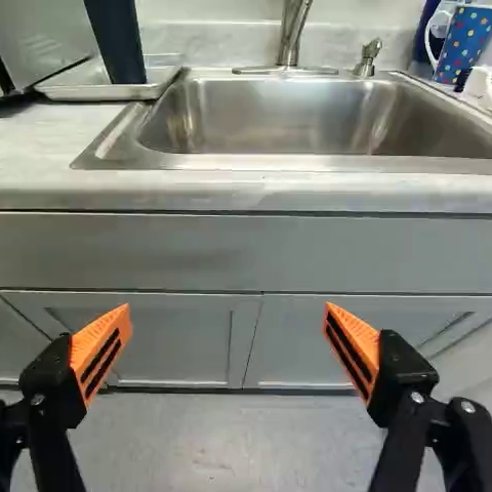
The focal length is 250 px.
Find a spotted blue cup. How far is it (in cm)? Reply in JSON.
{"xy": [465, 43], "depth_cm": 48.8}
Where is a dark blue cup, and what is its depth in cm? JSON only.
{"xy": [115, 39], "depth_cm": 42.7}
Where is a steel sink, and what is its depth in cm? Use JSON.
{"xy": [297, 117], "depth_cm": 62.0}
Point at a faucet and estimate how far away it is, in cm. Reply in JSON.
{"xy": [291, 31], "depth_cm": 58.9}
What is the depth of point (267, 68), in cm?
61.8
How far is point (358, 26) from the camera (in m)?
0.592
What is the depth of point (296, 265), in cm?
34.6
